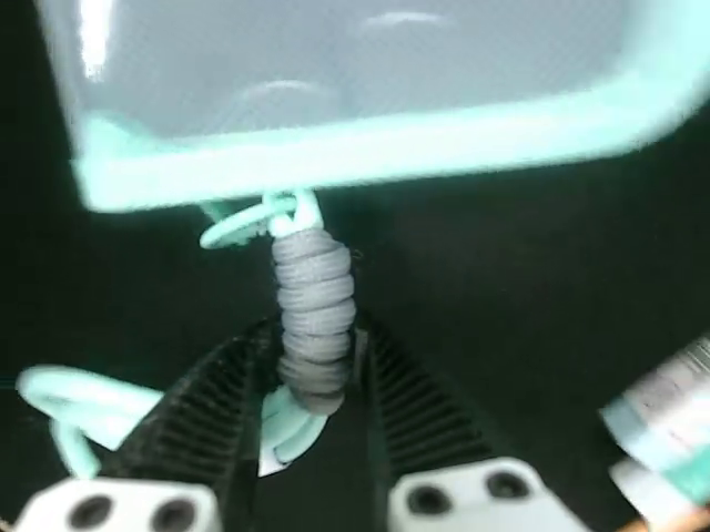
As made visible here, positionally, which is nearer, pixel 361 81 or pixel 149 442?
pixel 149 442

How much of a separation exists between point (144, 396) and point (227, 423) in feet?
0.160

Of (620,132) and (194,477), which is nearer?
(194,477)

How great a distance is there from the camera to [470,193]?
13.0cm

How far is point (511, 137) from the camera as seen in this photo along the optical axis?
0.396 ft

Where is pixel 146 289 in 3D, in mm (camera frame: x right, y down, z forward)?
(-55, 9, 137)

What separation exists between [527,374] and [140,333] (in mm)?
112

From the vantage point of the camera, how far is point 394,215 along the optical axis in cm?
13.1

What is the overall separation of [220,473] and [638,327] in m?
0.122

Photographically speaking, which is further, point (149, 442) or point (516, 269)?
point (516, 269)

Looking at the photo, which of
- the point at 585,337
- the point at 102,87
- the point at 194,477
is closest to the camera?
the point at 194,477

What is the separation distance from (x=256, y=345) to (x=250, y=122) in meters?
0.052

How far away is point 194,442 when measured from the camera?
0.286 feet

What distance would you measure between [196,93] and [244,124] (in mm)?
13

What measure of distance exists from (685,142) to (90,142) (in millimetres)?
144

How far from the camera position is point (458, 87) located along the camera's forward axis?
0.118 meters

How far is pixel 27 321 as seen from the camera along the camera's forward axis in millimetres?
139

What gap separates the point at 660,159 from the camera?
0.417ft

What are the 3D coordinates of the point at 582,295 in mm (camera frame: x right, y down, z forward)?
(65, 10, 141)

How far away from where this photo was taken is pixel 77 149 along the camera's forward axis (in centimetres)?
12.3

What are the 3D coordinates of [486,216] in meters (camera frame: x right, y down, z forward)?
(0.036, -0.011, 0.132)

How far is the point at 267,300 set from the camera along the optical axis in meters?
0.139

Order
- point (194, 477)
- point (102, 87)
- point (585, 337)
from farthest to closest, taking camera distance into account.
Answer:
point (585, 337), point (102, 87), point (194, 477)
